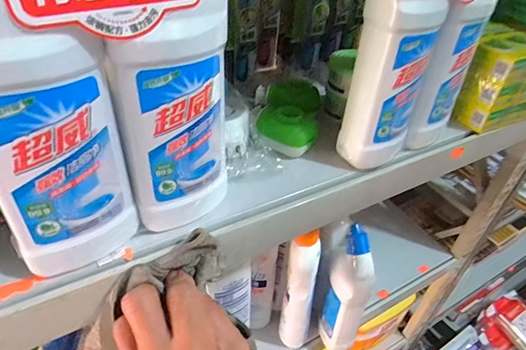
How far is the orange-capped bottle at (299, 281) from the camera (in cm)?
55.7
